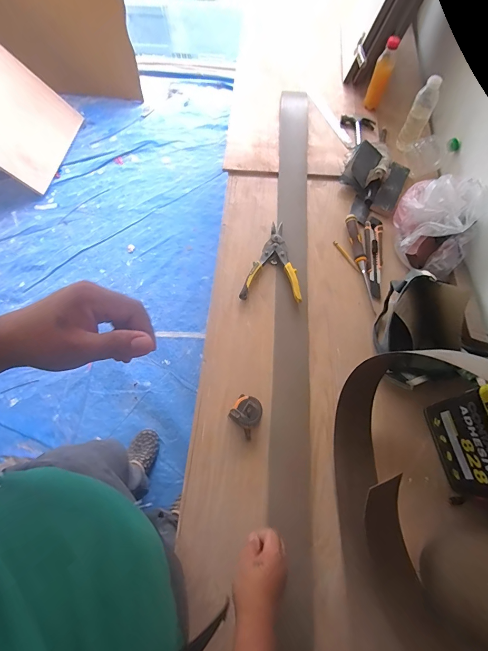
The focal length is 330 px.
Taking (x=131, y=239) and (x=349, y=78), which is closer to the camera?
(x=349, y=78)

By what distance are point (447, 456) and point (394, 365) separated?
199mm

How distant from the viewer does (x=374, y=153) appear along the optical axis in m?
0.931

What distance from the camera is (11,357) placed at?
0.292 meters

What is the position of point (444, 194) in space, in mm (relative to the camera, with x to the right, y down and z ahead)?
(450, -294, 747)

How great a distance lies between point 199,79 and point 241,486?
2.396 metres

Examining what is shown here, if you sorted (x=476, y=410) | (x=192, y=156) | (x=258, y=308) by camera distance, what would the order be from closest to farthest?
(x=476, y=410) < (x=258, y=308) < (x=192, y=156)

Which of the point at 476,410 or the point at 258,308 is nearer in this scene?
the point at 476,410

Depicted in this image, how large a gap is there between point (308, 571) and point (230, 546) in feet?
0.475

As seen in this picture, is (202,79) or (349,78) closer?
(349,78)

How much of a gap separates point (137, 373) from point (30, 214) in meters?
1.123

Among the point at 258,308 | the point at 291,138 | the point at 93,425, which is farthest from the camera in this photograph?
the point at 93,425

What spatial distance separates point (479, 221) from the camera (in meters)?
0.765

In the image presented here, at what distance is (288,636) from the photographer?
21.69 inches

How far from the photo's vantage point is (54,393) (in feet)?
4.418

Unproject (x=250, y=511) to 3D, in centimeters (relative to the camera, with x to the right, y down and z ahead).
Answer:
(1.1, 35.2, 62.2)

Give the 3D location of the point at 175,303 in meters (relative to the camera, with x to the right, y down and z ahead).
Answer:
(-0.319, -0.101, 1.563)

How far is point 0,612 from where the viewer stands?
179mm

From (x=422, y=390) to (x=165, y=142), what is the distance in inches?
77.05

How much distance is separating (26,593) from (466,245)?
94.8cm

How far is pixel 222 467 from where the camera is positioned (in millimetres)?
649

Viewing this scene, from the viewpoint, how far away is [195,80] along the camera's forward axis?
213.2 centimetres

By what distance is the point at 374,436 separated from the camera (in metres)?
0.696
